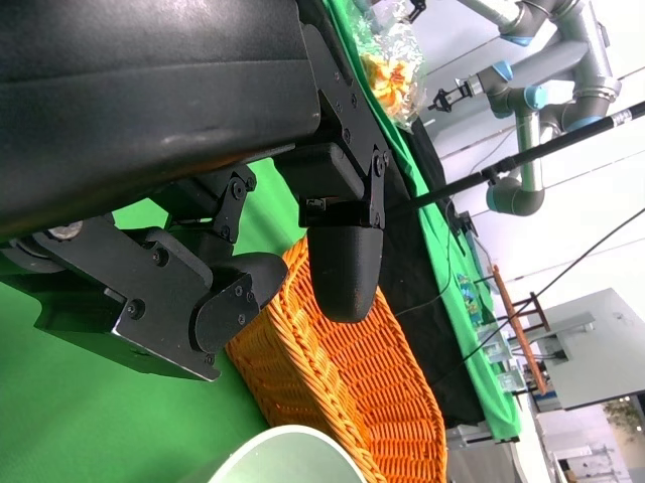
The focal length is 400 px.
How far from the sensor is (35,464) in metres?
0.185

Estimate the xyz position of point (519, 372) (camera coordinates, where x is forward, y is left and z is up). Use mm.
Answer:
(985, -479, -330)

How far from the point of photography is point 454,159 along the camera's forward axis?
1.623 m

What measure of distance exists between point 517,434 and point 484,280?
509mm

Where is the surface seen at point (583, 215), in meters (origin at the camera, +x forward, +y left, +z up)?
(1.631, -1.060, 0.111)

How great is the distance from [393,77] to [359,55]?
8.3 cm

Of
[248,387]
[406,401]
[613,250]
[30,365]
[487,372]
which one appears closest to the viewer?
[30,365]

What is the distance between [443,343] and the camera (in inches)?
36.95

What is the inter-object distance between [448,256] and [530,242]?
94.9 cm

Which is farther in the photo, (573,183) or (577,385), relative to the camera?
(573,183)

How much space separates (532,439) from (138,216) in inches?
59.00

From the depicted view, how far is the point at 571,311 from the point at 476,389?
2.149 ft

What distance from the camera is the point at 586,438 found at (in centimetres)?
524.8

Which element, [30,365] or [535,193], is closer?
[30,365]

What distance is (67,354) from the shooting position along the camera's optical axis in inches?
8.41

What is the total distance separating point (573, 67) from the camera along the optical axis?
4.174 feet

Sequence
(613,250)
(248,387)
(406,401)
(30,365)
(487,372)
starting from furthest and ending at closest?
(613,250)
(487,372)
(406,401)
(248,387)
(30,365)

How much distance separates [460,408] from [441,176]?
26.07 inches

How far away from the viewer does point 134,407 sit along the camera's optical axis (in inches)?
9.31

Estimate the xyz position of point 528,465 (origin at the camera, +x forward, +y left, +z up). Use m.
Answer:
(1.120, -0.573, -0.644)

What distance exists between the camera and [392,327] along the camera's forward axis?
1.496 feet

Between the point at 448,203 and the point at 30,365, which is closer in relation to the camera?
the point at 30,365

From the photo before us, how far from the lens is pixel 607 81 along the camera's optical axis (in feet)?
4.091
